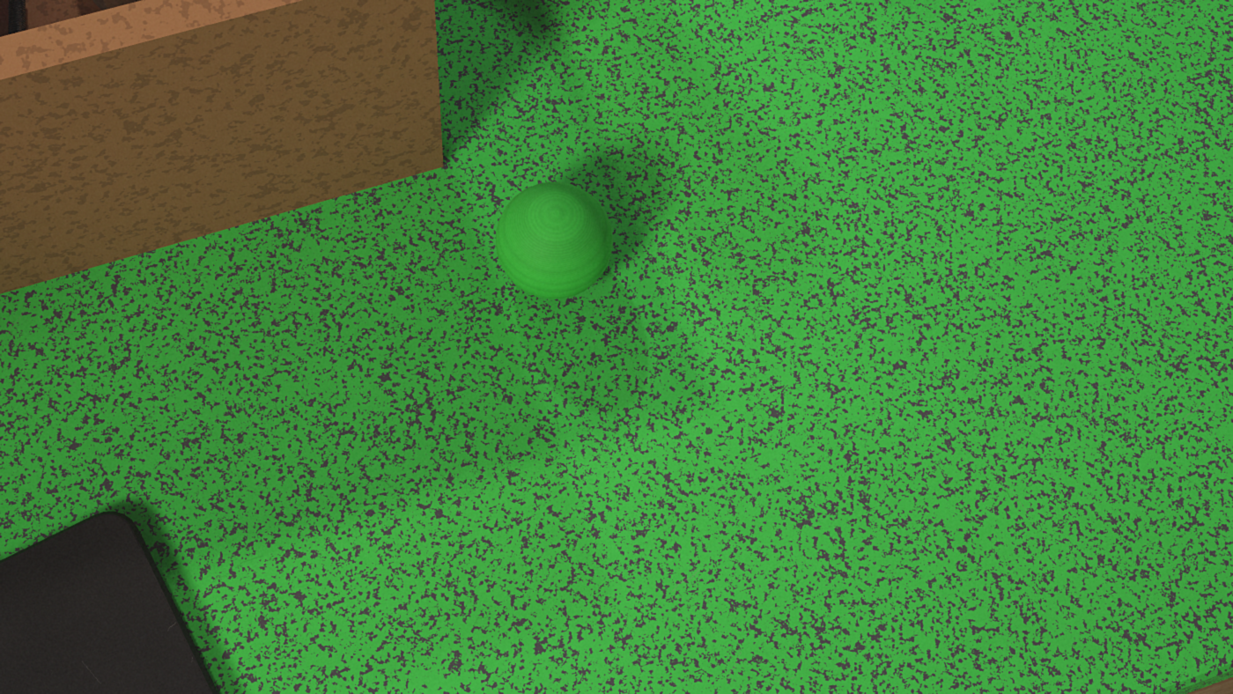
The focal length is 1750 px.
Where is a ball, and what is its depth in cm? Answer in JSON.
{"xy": [554, 240], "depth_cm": 57.5}
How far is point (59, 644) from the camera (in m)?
0.541
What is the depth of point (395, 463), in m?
0.580
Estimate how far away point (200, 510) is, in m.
0.569
